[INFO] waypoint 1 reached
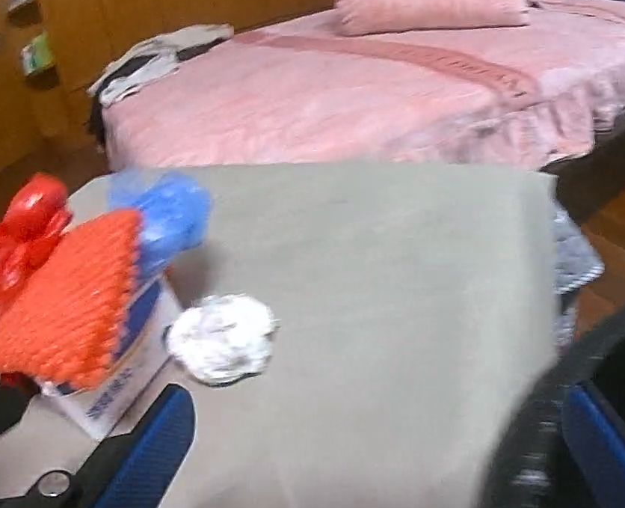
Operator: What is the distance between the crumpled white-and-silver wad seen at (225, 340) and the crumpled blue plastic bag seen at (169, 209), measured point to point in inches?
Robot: Approximately 3.3 in.
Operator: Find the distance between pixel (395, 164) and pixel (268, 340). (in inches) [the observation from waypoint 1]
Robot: They're about 9.2 in apart.
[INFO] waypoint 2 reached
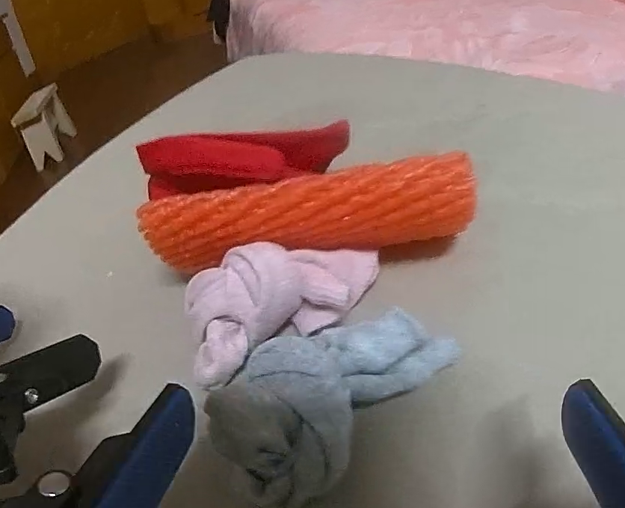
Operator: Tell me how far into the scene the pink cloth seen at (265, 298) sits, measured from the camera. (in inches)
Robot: Maybe 6.4 in.
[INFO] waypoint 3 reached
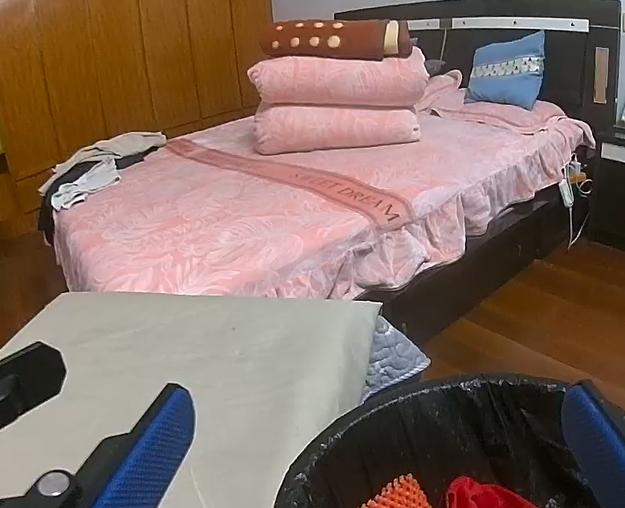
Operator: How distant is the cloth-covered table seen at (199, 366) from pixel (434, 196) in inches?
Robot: Around 32.7 in, point to point.
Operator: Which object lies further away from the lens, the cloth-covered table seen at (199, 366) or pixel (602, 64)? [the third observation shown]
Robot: That would be pixel (602, 64).
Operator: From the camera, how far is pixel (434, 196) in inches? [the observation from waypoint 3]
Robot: Close to 46.4 in.
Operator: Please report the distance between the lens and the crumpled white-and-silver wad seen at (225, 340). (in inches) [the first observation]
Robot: Roughly 9.5 in from the viewpoint.
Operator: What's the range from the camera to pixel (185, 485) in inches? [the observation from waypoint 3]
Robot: Its depth is about 15.3 in.
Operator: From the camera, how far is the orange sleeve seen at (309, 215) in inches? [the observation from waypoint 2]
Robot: About 6.5 in.
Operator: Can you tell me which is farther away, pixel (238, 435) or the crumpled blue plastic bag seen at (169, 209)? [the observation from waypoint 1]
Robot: The crumpled blue plastic bag seen at (169, 209) is the more distant one.
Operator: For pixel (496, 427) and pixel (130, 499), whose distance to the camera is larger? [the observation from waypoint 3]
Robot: Pixel (496, 427) is the farther one.
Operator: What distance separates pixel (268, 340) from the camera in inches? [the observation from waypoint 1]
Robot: 11.1 in or so.
